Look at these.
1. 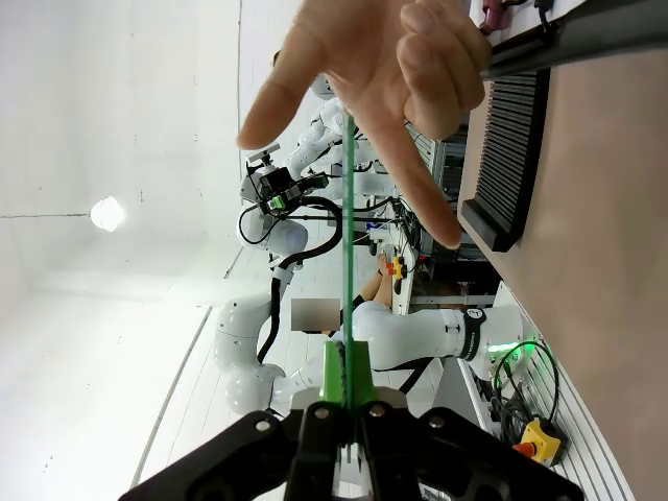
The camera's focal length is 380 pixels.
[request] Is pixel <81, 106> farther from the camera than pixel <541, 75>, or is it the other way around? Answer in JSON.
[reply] {"value": "pixel <81, 106>"}
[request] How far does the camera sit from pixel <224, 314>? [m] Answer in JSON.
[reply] {"value_m": 0.88}
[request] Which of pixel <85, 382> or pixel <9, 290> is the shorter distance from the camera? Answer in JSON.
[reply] {"value": "pixel <85, 382>"}
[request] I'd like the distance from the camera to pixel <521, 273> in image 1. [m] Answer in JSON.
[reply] {"value_m": 0.56}
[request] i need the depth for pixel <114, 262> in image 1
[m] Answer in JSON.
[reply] {"value_m": 4.18}
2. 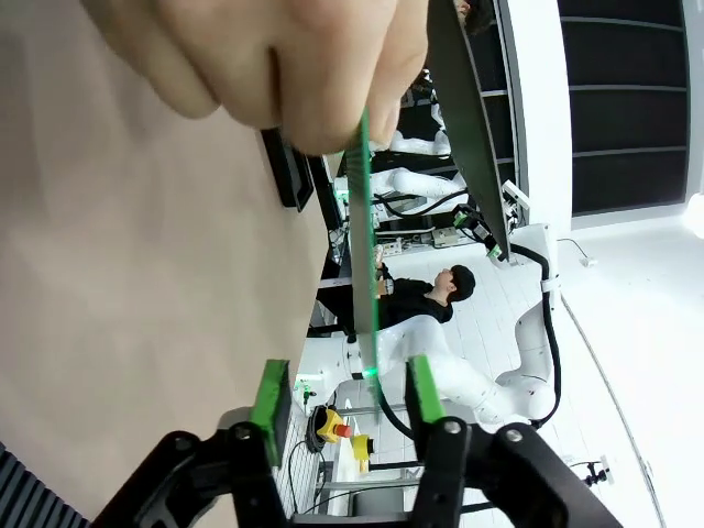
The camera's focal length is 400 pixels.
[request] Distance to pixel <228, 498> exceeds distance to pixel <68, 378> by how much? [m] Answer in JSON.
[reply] {"value_m": 0.15}
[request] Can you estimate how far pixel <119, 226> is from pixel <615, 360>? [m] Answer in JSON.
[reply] {"value_m": 3.57}
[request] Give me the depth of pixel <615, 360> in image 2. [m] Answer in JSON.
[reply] {"value_m": 2.79}
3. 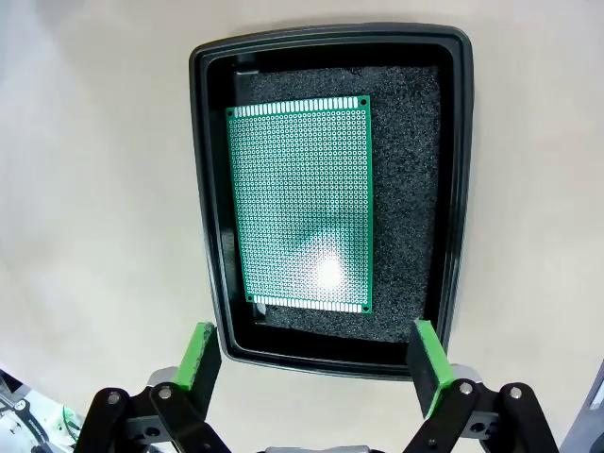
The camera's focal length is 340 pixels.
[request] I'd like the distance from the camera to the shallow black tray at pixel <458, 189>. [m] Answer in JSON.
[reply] {"value_m": 0.15}
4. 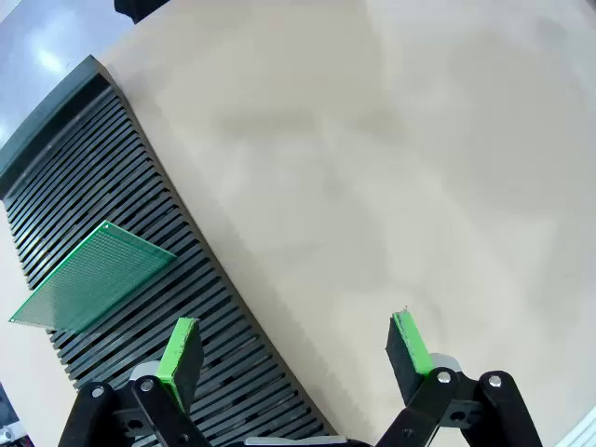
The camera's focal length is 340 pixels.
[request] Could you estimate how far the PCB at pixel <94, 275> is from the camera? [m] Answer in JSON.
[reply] {"value_m": 0.19}
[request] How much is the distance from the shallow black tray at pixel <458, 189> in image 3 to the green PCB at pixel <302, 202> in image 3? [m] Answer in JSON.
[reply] {"value_m": 0.08}
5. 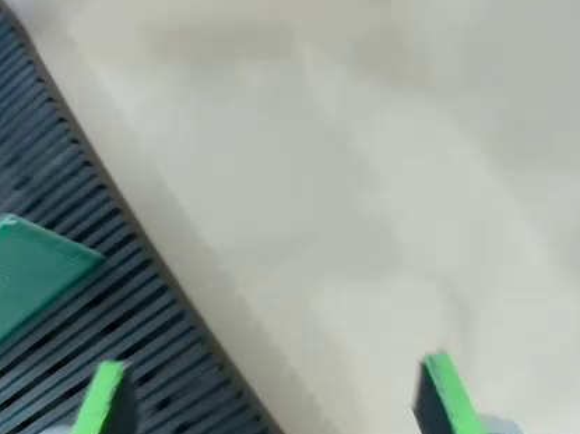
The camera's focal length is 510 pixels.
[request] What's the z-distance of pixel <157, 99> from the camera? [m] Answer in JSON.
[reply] {"value_m": 0.28}
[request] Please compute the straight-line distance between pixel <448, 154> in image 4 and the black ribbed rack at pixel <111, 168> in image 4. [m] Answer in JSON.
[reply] {"value_m": 0.27}
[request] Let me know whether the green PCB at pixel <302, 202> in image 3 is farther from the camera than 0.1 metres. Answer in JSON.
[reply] {"value": true}
